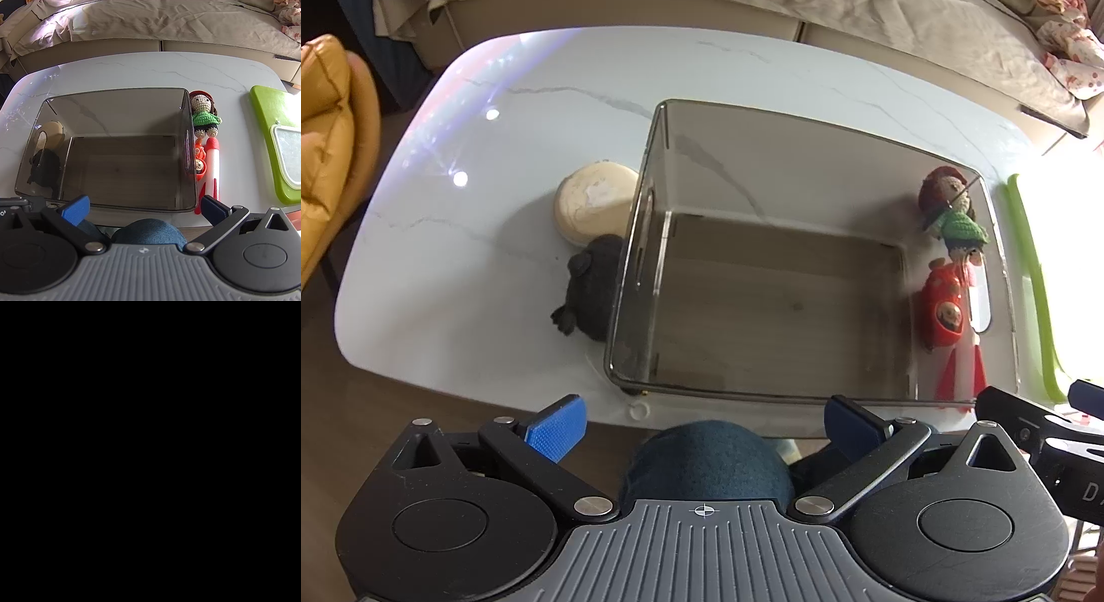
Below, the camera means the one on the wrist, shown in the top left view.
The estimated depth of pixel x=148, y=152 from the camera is 40.7 centimeters.
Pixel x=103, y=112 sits 36.0 centimeters from the camera.
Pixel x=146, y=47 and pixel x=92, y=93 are 84.1 centimeters apart.
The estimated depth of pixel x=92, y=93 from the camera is 30.7 centimeters.
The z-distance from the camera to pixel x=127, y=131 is 42.1 centimeters.
